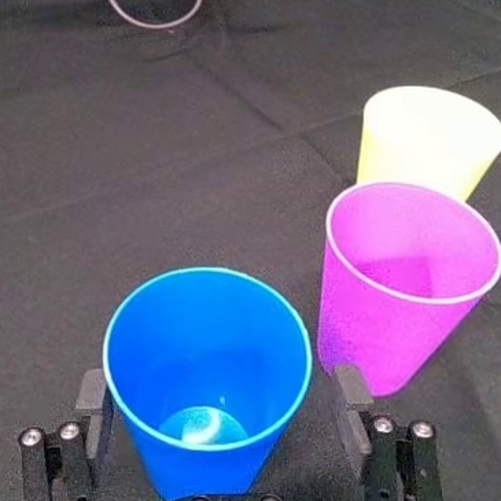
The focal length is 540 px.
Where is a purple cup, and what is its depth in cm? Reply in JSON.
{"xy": [415, 257], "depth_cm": 24.0}
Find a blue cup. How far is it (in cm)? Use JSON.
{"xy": [206, 353], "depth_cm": 21.4}
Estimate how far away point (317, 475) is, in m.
0.218
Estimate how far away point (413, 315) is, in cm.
18.5
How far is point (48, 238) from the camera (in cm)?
31.2
